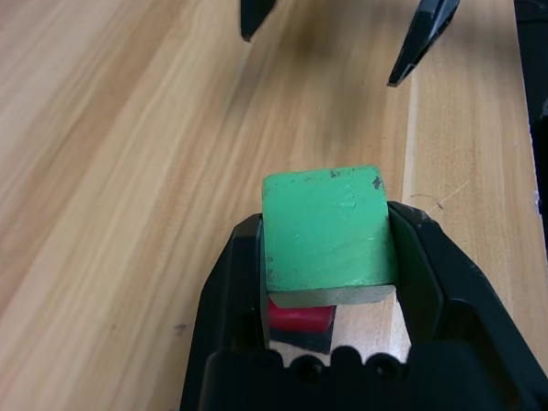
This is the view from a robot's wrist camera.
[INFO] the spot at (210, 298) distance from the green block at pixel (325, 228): 4.8 centimetres.
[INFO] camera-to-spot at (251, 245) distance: 10.5 centimetres.
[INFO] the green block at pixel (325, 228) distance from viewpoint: 12.2 centimetres.
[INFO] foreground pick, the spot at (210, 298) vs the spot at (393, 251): The spot at (210, 298).
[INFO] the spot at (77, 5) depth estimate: 33.6 centimetres.
